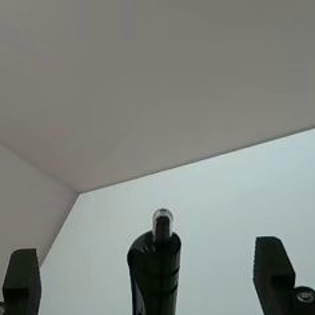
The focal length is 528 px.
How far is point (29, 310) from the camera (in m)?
0.153
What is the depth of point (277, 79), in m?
0.506
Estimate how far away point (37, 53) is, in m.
0.631
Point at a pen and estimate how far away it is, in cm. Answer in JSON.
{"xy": [155, 285], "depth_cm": 16.6}
